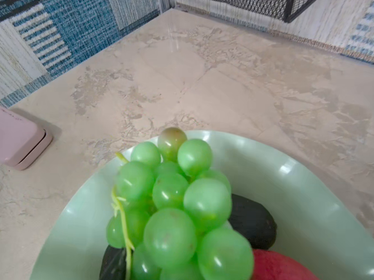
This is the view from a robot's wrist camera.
how far the mint-green fruit bowl @ (314, 190) from gripper fingers
11.1 cm in a straight line.

how far the pink case @ (5, 136) from gripper fingers
32.3 cm in a straight line.

